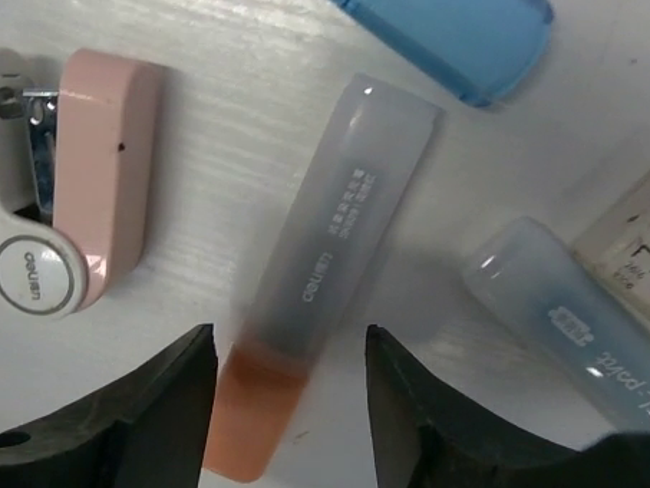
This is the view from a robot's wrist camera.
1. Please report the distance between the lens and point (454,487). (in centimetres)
5.6 centimetres
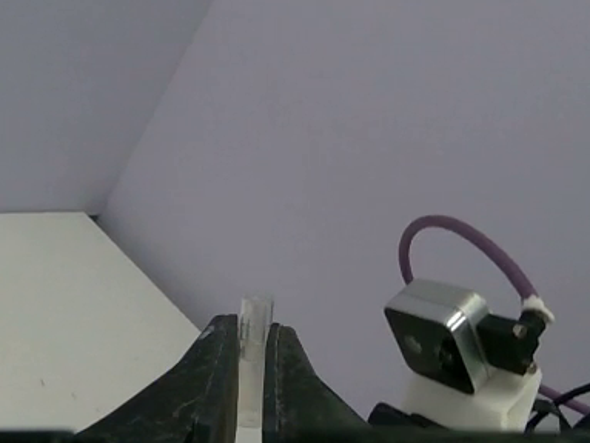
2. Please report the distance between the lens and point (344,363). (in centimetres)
82.4 centimetres
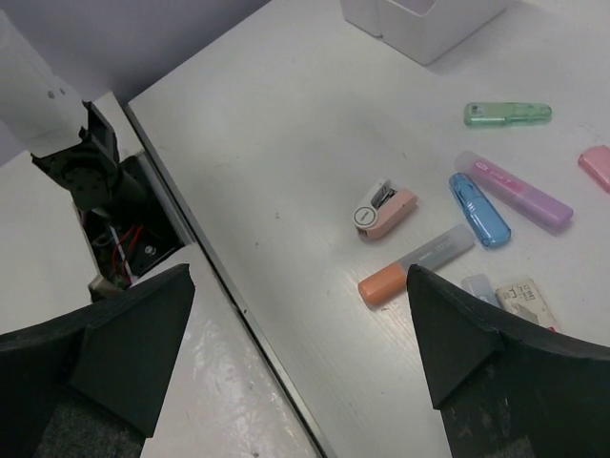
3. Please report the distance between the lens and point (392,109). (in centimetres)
46.1 centimetres
